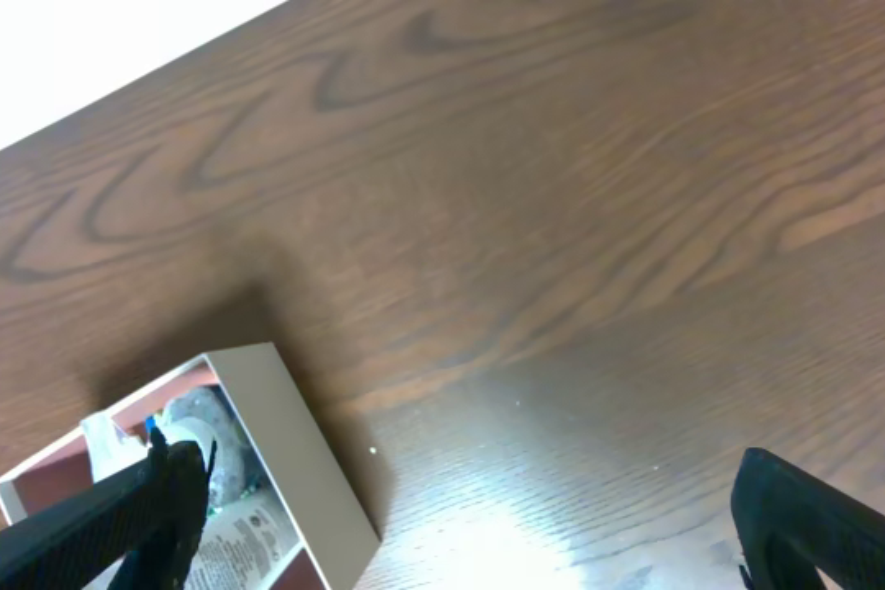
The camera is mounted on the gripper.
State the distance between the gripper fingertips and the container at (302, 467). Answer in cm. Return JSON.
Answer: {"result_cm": 32.9}
